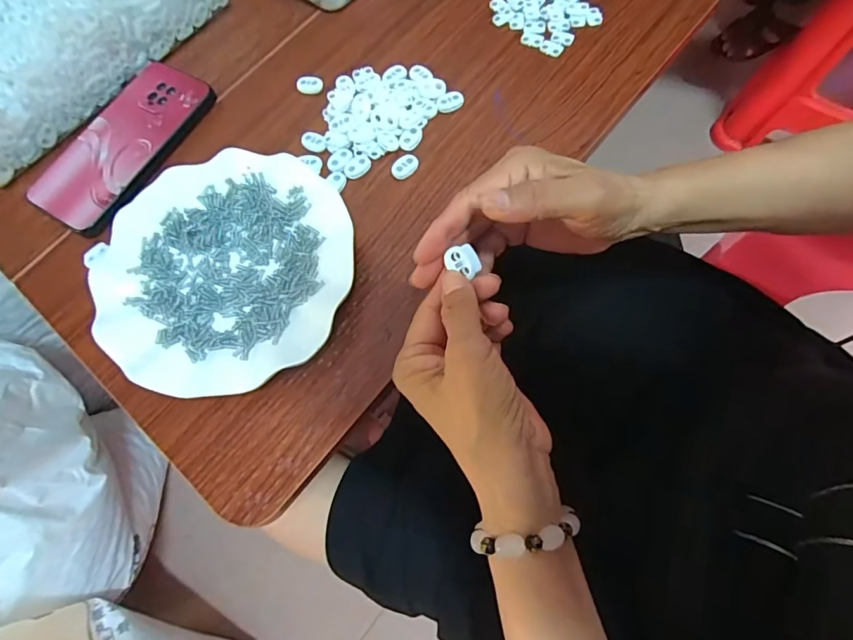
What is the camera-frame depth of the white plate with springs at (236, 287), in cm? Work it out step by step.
Opposite edges: (84, 262), (355, 262)
Real size across the view ~ 19.4 cm
Apparent size = 355 - 84 = 271 px
Focal length ~ 470 px
Depth = focal length * real size / apparent size = 470 * 19.4 / 271 = 33.6 cm
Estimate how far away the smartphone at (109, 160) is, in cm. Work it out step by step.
Opposite edges: (191, 75), (57, 220)
Real size across the view ~ 16.7 cm
Apparent size = sqrt((191 - 57)**2 + (220 - 75)**2) = 197 px
Depth = focal length * real size / apparent size = 470 * 16.7 / 197 = 39.8 cm
